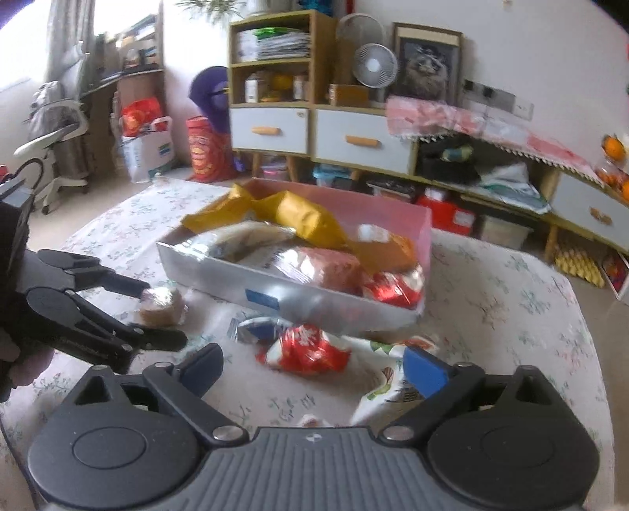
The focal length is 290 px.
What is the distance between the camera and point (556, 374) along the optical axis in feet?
0.644

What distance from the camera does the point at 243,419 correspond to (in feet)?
0.578

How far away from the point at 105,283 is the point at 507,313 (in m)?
0.404

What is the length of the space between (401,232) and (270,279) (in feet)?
0.689

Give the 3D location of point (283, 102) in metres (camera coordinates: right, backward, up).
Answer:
(-0.126, -0.998, 0.690)

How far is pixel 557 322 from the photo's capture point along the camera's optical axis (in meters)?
0.249

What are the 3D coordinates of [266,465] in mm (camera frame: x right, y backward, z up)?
(-9, -46, -35)

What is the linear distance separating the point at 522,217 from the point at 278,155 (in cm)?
106.3

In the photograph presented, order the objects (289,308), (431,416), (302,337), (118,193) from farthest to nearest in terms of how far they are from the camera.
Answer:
(118,193)
(289,308)
(302,337)
(431,416)

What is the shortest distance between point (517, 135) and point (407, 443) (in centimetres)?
110.4

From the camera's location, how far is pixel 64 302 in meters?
0.143

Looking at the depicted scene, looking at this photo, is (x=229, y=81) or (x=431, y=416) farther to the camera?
(x=229, y=81)

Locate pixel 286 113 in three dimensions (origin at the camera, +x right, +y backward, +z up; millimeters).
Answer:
(-113, -1001, 636)

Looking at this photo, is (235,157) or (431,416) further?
(235,157)

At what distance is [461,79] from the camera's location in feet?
2.847

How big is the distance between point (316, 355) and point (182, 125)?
1.839 meters

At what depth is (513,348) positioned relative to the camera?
0.739 feet

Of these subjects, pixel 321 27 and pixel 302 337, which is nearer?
pixel 302 337

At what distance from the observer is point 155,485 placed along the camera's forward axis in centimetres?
3.6

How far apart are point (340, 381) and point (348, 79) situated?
1141 mm

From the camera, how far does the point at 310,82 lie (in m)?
0.905

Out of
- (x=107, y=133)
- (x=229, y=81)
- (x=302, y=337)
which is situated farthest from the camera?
(x=107, y=133)

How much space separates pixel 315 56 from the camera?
0.836m
